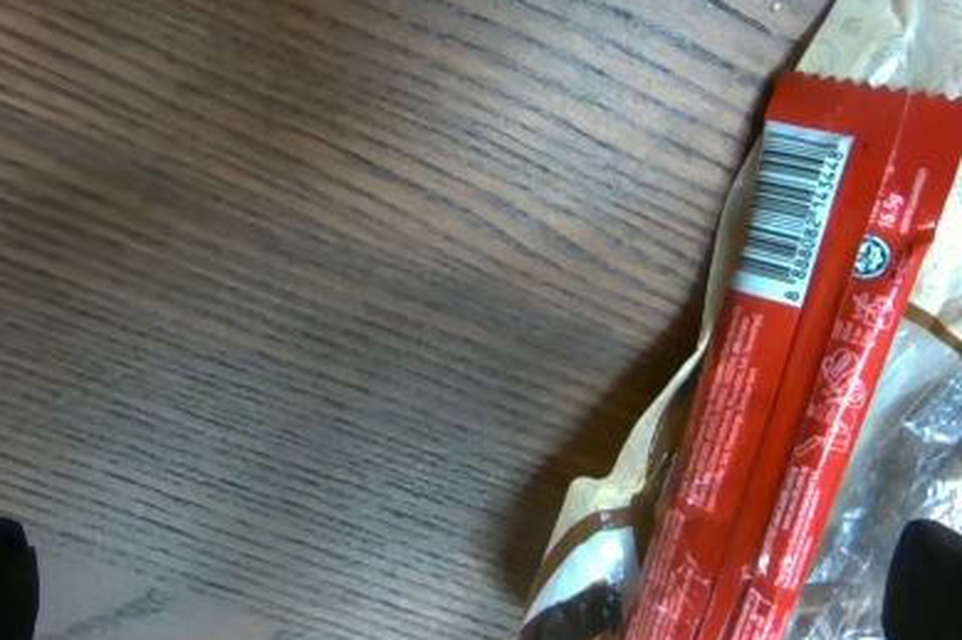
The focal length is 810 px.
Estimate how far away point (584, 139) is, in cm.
15.8
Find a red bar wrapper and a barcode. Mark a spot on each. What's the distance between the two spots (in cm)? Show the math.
Red bar wrapper: pixel (861, 147), depth ≈ 14.4 cm
Barcode: pixel (802, 154), depth ≈ 14.8 cm
Gap in the image plane ≈ 0.9 cm
Depth gap = 14.8 - 14.4 = 0.4 cm
Total distance = √(gap in the image plane² + depth gap²) = √(0.9² + 0.4²) = 1.0 cm
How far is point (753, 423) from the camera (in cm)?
15.1
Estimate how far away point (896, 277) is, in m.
0.141
